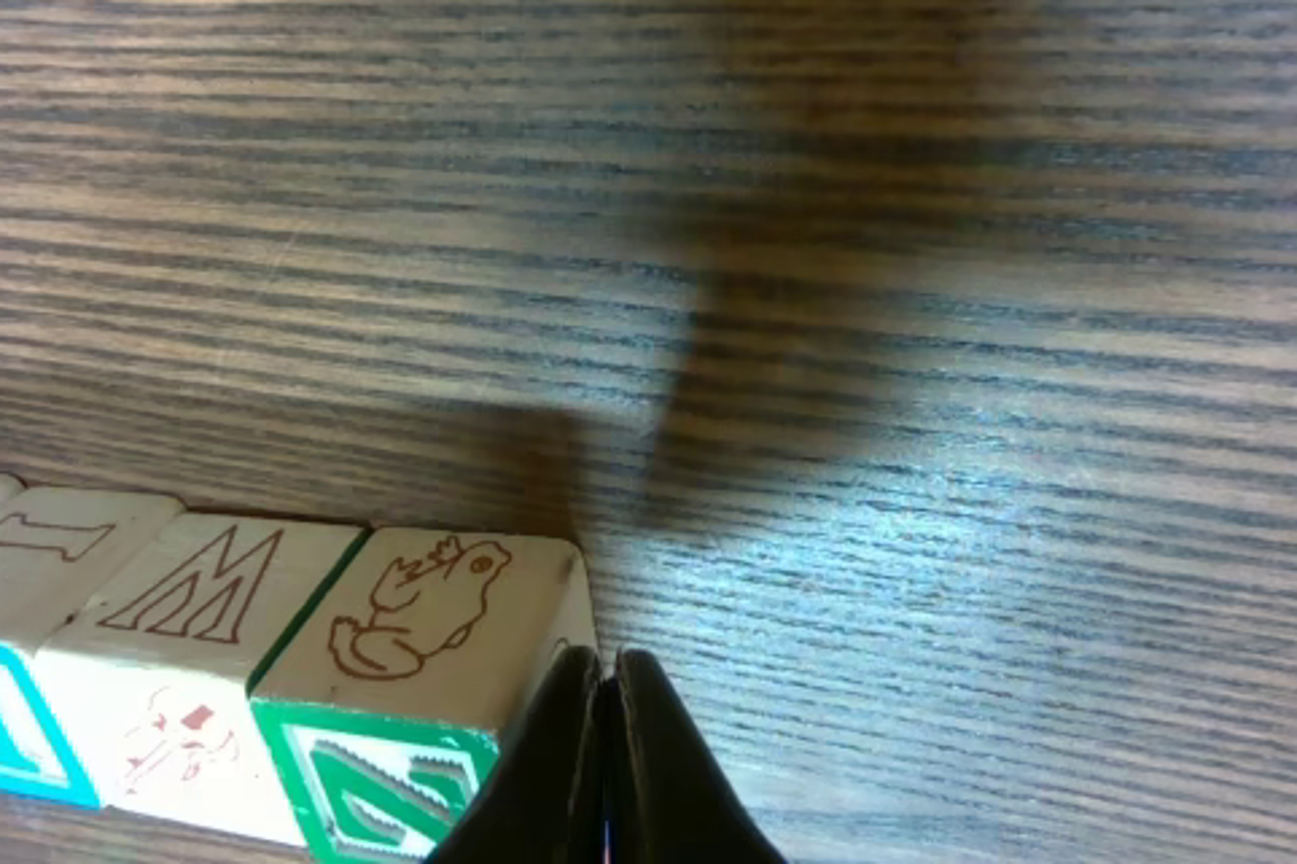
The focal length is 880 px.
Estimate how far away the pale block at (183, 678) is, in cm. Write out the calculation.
Actual size ≈ 3.8 cm
Endpoints: (157, 813), (215, 514)
Size in pixels = sqrt((215 - 157)^2 + (813 - 514)^2) = 305 px
Distance from the camera = focal length * actual size / size in pixels = 880 * 3.8 / 305 = 11.0 cm
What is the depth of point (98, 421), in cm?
12.4
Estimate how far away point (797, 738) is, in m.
0.119
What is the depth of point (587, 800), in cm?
6.8
